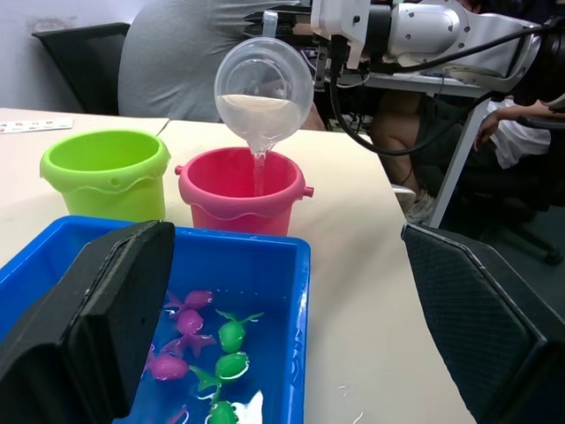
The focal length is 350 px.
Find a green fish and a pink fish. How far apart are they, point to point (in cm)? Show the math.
Green fish: pixel (232, 331), depth ≈ 24.6 cm
Pink fish: pixel (189, 324), depth ≈ 25.2 cm
Offset in the image plane ≈ 3.3 cm
Depth offset = 25.2 - 24.6 = 0.6 cm
Distance = sqrt(offset in the image plane^2 + depth offset^2) = sqrt(3.3^2 + 0.6^2) = 3.4 cm
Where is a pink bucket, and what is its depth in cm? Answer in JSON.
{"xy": [216, 180], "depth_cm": 36.6}
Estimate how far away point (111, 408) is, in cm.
6.6
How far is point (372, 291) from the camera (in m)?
0.333
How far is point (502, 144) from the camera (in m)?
1.347
